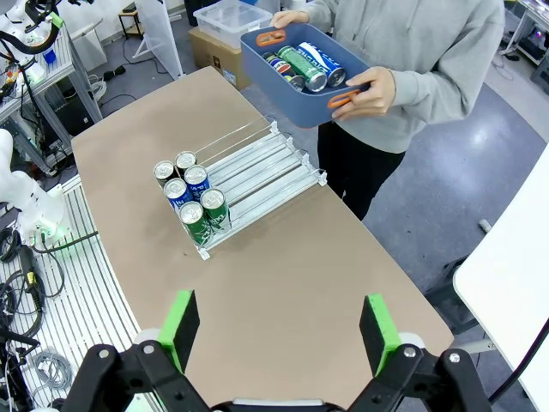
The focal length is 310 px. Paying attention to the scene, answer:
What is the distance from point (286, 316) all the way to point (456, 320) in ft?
4.25

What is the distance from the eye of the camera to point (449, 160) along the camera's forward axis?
6.440 ft

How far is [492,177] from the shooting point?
1908 mm

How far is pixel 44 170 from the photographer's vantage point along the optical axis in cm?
176.7

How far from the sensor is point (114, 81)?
7.829 ft

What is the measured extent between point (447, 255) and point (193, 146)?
5.144ft

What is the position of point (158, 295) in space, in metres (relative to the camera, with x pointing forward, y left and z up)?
(0.683, 0.274, -0.194)

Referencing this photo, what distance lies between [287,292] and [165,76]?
236.3cm

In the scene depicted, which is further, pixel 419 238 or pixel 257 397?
pixel 419 238

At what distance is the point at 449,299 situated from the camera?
1374mm

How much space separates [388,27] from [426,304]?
0.65 metres

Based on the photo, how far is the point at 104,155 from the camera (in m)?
0.88

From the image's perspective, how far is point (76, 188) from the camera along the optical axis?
3.223ft

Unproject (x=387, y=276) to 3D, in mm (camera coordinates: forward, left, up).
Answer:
(700, -275, -151)

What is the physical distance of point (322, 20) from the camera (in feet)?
2.27

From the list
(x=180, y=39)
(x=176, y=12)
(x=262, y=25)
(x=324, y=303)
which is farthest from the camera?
(x=176, y=12)

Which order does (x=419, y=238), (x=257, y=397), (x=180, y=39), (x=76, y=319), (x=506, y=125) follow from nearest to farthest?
(x=257, y=397) → (x=76, y=319) → (x=419, y=238) → (x=506, y=125) → (x=180, y=39)

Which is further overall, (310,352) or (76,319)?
(76,319)

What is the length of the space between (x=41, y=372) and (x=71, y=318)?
0.22m

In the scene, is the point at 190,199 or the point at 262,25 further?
the point at 262,25

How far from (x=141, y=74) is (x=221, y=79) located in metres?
1.87

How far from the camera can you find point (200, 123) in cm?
92.6

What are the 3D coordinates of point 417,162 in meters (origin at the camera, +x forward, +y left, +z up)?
(1.947, -0.991, 0.355)
